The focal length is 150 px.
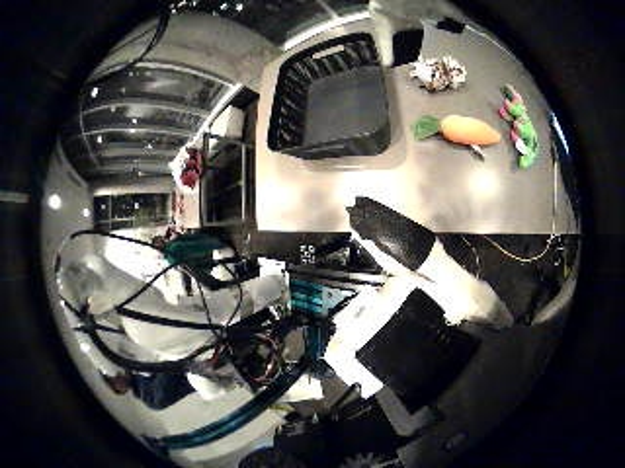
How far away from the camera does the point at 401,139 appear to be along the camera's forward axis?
28.6 cm

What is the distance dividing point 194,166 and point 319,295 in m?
1.65

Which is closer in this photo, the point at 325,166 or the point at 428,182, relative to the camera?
the point at 428,182

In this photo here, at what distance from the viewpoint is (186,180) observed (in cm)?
113.4

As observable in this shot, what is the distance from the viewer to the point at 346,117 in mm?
348

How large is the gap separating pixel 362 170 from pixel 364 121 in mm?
140

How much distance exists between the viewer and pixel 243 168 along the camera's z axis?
1.52m

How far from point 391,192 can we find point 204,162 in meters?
1.55

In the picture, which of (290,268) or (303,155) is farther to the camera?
(290,268)

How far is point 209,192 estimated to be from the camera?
8.128 feet

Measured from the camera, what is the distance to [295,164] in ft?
1.54

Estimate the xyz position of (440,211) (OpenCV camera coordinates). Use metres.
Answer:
(0.290, -0.043, 0.258)

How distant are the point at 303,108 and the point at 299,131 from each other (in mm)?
99

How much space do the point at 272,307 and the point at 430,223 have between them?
50.9cm

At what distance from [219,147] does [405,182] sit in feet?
8.69

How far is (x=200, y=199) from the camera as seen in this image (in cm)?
115.2

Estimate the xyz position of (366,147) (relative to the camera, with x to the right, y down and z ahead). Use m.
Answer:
(0.118, -0.176, 0.273)

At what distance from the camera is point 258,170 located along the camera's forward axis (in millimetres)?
582

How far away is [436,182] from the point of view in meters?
0.26

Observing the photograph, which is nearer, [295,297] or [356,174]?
[356,174]

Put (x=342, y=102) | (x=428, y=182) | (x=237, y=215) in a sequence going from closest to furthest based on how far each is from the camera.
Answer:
(x=428, y=182), (x=342, y=102), (x=237, y=215)

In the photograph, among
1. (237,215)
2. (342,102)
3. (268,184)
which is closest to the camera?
(342,102)

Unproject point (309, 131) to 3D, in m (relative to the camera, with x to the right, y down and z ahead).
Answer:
(-0.002, -0.323, 0.424)
